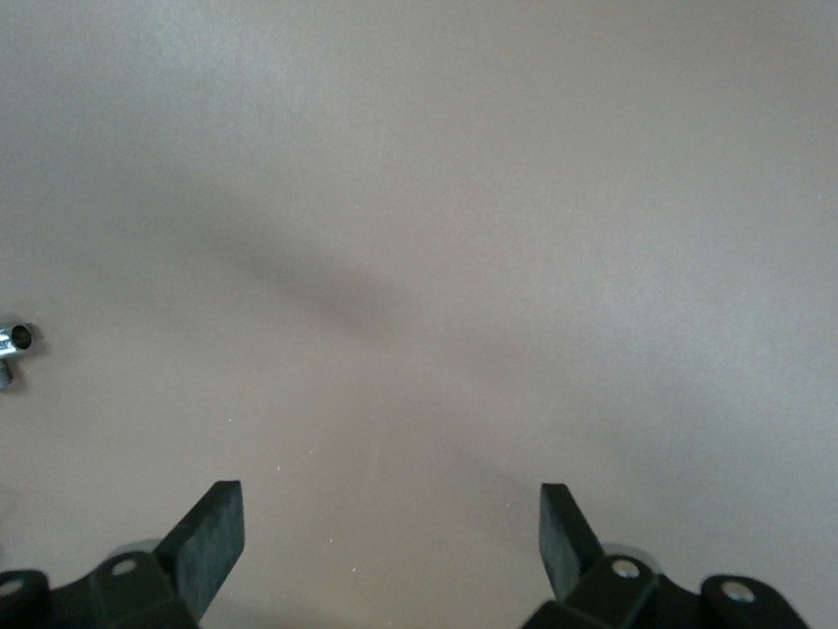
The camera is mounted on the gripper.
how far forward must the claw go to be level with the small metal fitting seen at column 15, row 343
12.5cm from the fingertips.
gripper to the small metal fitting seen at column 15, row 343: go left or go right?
Left, that's it.
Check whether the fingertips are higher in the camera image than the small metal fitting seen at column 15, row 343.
No.
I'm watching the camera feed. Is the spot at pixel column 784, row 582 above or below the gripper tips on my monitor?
The spot at pixel column 784, row 582 appears below the gripper tips in the camera image.
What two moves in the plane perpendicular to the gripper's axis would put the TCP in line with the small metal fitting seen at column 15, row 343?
It's 22.2cm left and 3.8cm up in the gripper's frame.
